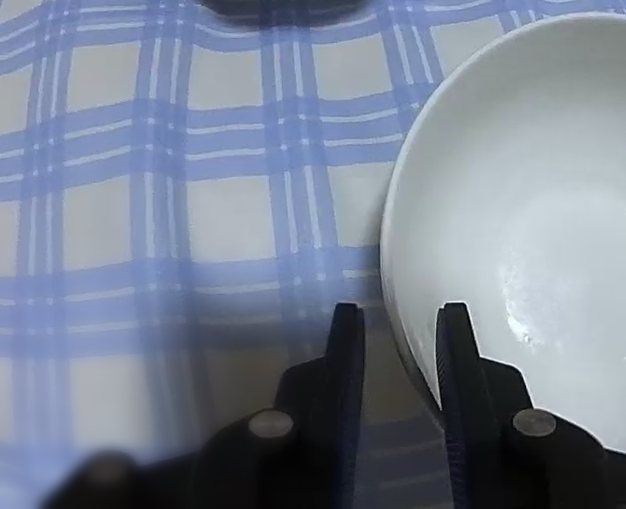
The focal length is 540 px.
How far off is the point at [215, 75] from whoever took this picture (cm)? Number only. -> 19.2
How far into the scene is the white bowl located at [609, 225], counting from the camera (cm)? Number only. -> 15.9
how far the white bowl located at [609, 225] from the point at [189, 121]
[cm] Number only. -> 15.0
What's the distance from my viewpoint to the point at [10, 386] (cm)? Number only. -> 16.1
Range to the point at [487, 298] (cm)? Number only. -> 15.8
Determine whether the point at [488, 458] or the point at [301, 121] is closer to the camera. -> point at [488, 458]
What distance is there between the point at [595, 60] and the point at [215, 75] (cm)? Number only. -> 13.4
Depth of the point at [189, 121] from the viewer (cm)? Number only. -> 18.6
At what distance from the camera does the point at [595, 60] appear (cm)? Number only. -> 13.5
